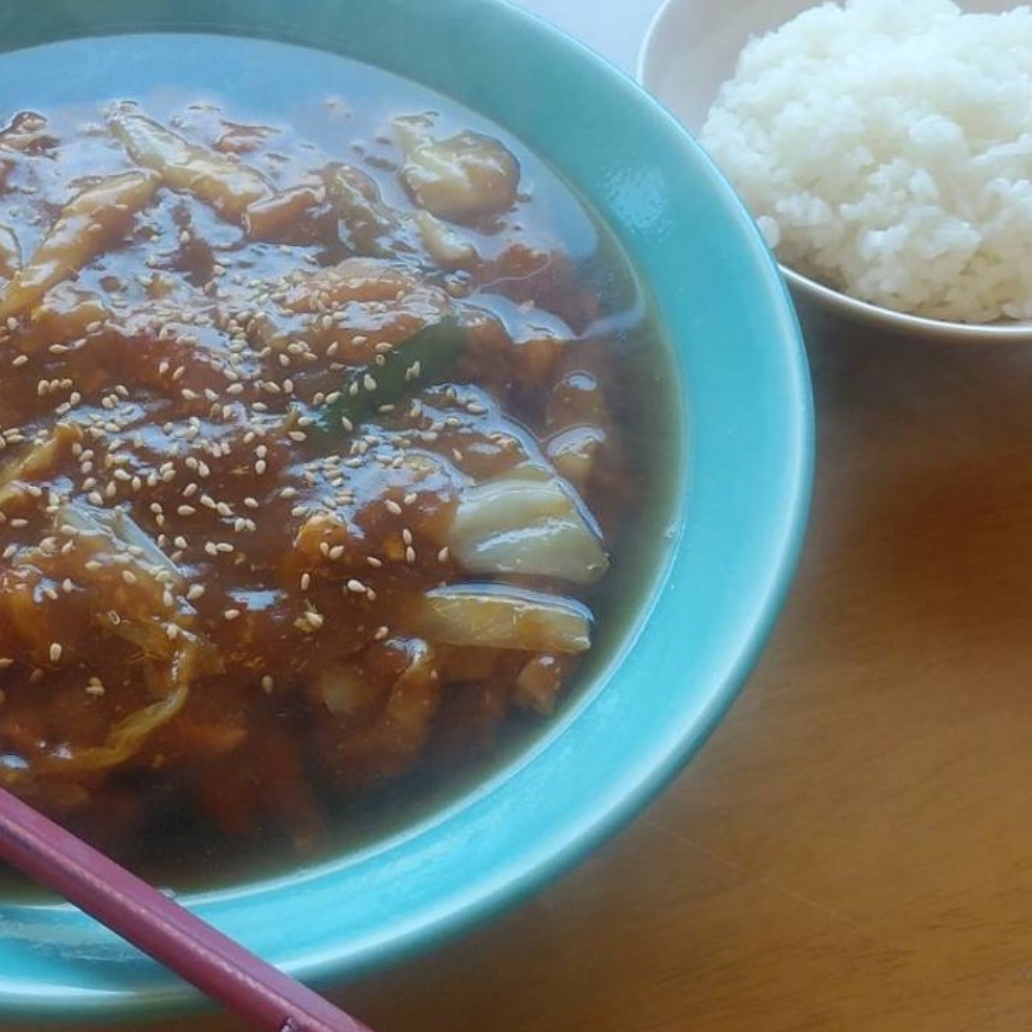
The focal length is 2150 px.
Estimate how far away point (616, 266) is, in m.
0.531
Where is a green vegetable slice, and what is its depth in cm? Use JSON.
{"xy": [392, 376], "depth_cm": 50.6}
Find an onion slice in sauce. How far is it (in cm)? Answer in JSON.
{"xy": [505, 618], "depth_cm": 47.8}
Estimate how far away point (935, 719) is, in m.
0.490
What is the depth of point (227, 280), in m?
0.526
